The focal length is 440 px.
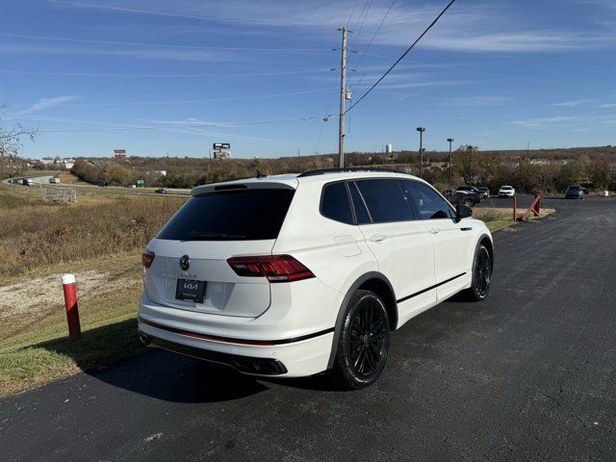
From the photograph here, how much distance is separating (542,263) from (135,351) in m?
8.26

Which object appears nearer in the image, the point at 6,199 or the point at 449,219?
the point at 449,219

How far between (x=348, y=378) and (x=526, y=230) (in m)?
15.1

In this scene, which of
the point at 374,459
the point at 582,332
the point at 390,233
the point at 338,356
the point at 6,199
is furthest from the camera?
the point at 6,199

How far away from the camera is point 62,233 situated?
21797 millimetres

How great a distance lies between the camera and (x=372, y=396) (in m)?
3.60

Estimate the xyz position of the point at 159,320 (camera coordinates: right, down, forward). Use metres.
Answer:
(-1.19, 0.72, 3.57)

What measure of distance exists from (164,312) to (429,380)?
2316 millimetres

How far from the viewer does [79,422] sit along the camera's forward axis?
3379mm

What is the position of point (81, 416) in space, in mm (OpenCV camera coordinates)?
(-1770, 1447, 3473)

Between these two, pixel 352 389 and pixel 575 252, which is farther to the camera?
pixel 575 252

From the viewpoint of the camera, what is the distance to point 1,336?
28.5 feet

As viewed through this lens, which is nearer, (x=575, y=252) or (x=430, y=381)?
(x=430, y=381)

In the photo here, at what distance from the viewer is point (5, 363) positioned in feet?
14.9

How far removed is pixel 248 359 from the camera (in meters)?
3.07

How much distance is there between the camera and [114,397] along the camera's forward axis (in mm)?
3764

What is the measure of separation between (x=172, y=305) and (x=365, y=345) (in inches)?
63.3

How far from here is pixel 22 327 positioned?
9.21 m

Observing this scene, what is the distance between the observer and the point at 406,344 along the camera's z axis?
4.74 m

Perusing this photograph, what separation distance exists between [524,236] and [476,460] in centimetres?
1333

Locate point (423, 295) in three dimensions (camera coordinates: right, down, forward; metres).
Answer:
(1.20, 0.67, 4.61)

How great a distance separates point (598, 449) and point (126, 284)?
11.4m

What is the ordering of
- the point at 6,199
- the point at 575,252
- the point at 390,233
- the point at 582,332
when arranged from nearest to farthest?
the point at 390,233
the point at 582,332
the point at 575,252
the point at 6,199
